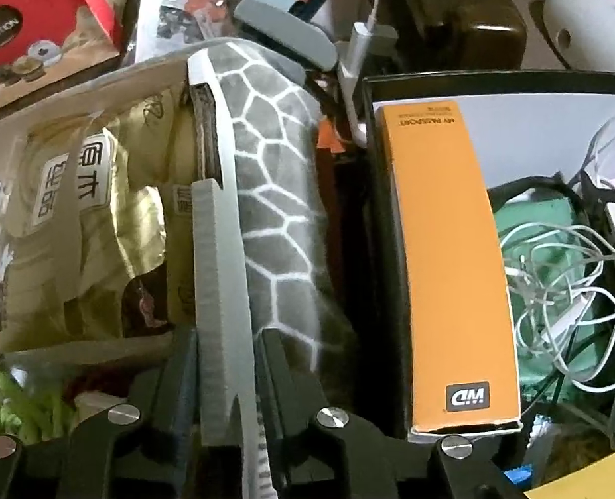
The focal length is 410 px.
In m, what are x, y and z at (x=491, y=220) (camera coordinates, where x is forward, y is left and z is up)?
(0.149, -0.073, 0.010)

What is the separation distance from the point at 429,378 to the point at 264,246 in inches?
4.32

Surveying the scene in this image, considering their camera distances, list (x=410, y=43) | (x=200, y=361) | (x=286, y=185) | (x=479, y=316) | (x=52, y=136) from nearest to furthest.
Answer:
(x=200, y=361)
(x=479, y=316)
(x=52, y=136)
(x=286, y=185)
(x=410, y=43)

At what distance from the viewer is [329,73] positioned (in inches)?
19.79

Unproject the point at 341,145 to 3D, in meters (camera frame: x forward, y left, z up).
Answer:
(0.464, -0.042, 0.120)

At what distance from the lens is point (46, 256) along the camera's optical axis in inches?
5.18

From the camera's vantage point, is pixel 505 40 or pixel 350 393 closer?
pixel 350 393

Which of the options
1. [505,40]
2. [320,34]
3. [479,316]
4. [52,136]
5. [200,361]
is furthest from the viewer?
[320,34]

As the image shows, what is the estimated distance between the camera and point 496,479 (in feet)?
0.208

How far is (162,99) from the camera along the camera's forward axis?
17.4 cm

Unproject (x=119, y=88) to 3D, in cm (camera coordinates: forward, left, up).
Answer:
(18.3, 9.4, 8.4)

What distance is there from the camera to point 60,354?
0.421 ft

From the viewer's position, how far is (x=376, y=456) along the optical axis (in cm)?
7.2

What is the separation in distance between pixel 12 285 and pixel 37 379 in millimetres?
42

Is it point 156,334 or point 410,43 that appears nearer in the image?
point 156,334

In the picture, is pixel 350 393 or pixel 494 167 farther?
pixel 494 167

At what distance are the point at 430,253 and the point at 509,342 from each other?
4.3 centimetres

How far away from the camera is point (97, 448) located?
65 millimetres

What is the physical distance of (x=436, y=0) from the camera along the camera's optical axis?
1.001ft

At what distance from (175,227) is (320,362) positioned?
0.091m

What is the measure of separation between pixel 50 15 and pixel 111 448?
64.6 cm

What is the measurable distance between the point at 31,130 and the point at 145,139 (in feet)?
0.255

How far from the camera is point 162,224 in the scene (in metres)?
0.143
